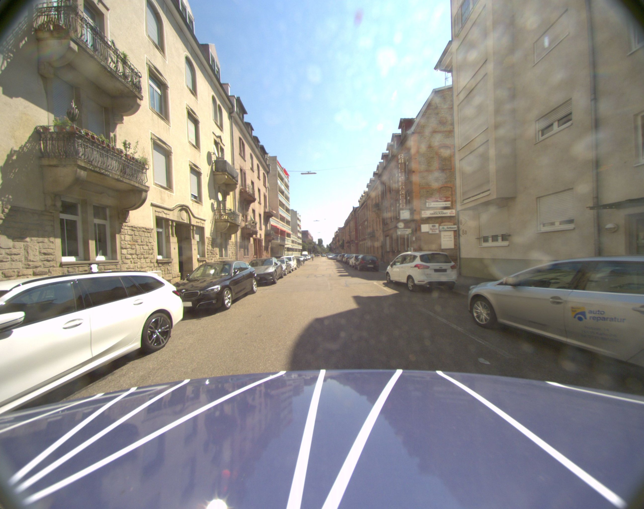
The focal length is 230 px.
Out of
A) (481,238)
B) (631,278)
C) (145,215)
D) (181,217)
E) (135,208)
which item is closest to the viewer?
(631,278)

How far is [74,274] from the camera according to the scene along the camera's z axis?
274 inches

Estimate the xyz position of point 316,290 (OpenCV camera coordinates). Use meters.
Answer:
(-0.30, 1.54, 10.52)

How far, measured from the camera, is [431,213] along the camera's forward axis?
19536 mm

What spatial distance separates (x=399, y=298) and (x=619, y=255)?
5.69m

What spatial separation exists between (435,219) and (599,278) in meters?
18.4

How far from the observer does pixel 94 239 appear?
7.95 m

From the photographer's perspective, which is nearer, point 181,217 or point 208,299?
point 208,299

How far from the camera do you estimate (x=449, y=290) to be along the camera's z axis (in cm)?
871

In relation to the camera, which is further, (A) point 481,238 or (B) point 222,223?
(B) point 222,223

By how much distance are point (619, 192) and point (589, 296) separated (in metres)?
5.75

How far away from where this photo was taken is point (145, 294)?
416 cm

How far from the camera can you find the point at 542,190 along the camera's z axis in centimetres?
794

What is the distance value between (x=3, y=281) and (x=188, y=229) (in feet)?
27.7

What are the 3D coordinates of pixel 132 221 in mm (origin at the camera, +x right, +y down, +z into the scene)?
(-7813, -1462, 9272)

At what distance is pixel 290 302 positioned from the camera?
801 cm

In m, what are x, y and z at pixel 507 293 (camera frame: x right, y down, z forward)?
(3.08, 0.61, 3.77)

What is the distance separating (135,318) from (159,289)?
91 centimetres

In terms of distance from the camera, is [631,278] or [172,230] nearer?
[631,278]

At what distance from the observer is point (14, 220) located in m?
5.63

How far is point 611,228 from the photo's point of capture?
6.02 metres

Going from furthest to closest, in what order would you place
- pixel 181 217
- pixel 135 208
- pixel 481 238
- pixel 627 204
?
pixel 181 217 > pixel 481 238 > pixel 135 208 > pixel 627 204

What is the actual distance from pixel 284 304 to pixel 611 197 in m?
9.67
